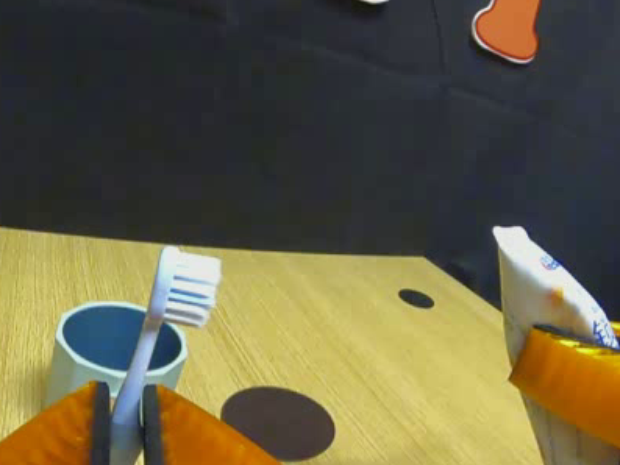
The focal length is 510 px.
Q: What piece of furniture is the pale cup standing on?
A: A wooden table
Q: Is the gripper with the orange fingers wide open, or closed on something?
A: Closed on something
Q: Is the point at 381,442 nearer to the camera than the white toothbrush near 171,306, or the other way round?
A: the white toothbrush near 171,306
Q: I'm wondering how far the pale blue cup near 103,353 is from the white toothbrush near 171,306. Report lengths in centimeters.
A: approximately 21.4 centimeters
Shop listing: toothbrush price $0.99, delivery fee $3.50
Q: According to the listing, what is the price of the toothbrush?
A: The toothbrush is priced at $0.99.
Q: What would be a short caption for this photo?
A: Gripper holding a toothbrush near a cup
